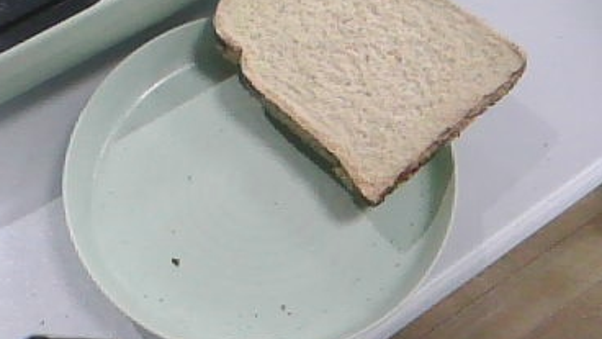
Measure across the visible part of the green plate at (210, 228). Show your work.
Actual size ≈ 17.7 cm
Edge pixels: (77, 123), (406, 295)
Size in the image = √((406 − 77)² + (295 − 123)²) = 371 px
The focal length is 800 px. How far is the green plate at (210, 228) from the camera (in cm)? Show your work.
Depth = focal length × actual size ÷ size in the image = 800 × 17.7 ÷ 371 = 38.2 cm
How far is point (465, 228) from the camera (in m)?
0.39
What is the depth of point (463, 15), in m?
0.40
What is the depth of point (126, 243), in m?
0.38
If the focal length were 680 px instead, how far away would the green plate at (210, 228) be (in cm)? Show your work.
Depth = focal length × actual size ÷ size in the image = 680 × 17.7 ÷ 371 = 32.4 cm
